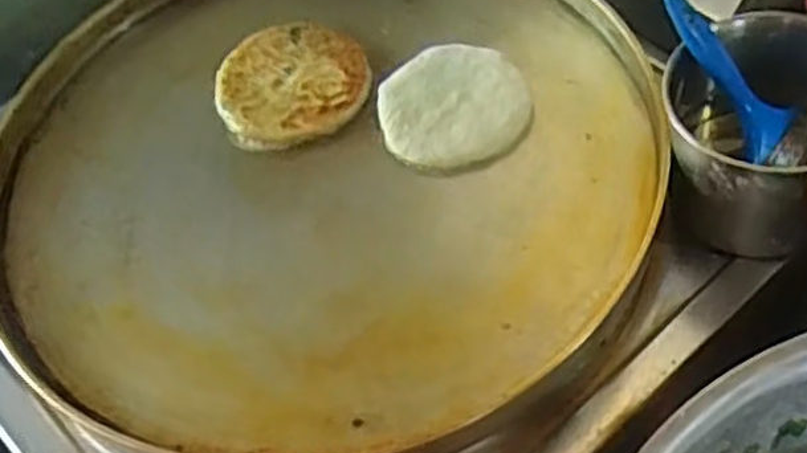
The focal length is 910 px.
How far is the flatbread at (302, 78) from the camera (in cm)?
75.6
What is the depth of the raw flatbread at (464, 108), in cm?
73.4
